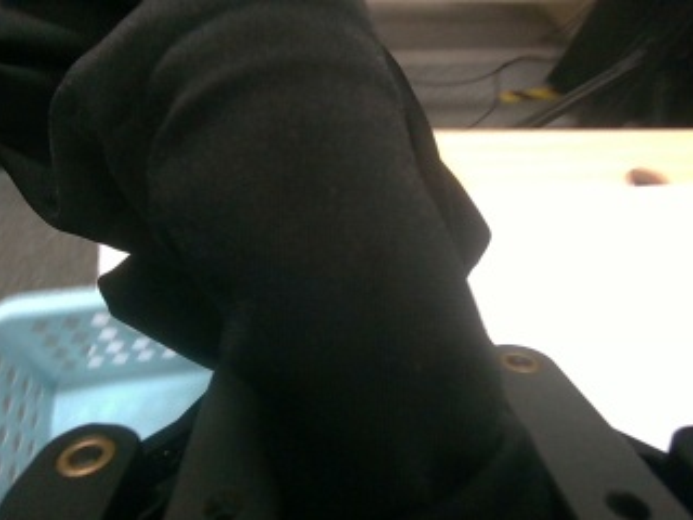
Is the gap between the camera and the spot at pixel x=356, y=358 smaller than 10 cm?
Yes.
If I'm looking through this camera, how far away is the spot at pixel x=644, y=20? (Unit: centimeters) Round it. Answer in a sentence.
Seen from the camera, the spot at pixel x=644, y=20 lies at a depth of 128 cm.
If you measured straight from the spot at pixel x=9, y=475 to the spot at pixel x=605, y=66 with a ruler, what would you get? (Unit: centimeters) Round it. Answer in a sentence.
The segment joining the spot at pixel x=9, y=475 and the spot at pixel x=605, y=66 has a length of 164 cm.
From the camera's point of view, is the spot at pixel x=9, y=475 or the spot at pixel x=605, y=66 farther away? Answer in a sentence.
Of the spot at pixel x=605, y=66 and the spot at pixel x=9, y=475, the more distant from the viewpoint is the spot at pixel x=605, y=66.
